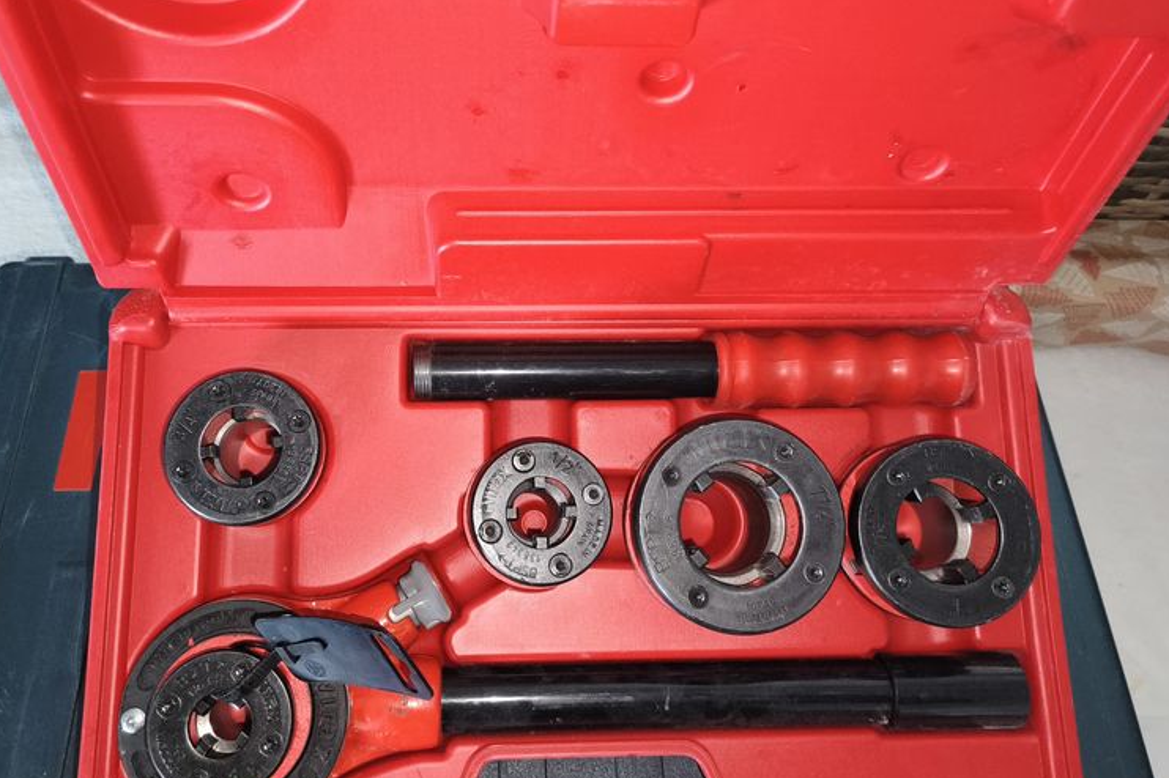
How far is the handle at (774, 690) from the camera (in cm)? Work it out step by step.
Edge pixels: (441, 708), (1032, 690)
Real size ≈ 22.7 cm
Size in the image = √((1032 - 441)² + (708 - 690)²) = 591 px
Focal length ≈ 1050 px
Distance = focal length · real size / size in the image = 1050 · 22.7 / 591 = 40.3 cm
